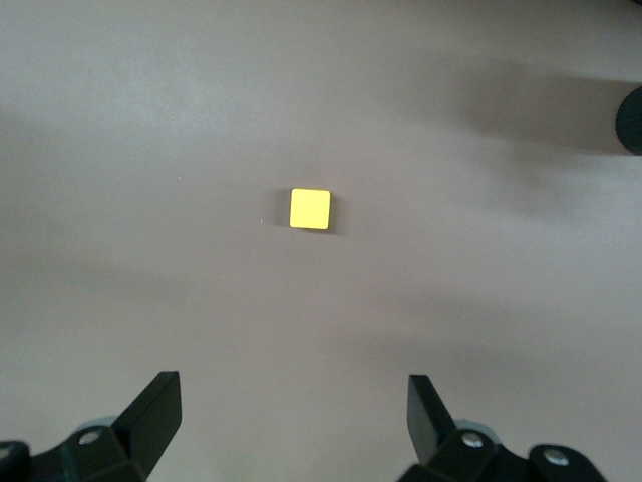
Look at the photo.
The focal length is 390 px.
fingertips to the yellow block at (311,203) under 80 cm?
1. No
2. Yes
2. Yes
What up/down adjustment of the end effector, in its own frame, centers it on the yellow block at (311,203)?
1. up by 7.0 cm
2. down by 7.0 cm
1. up by 7.0 cm
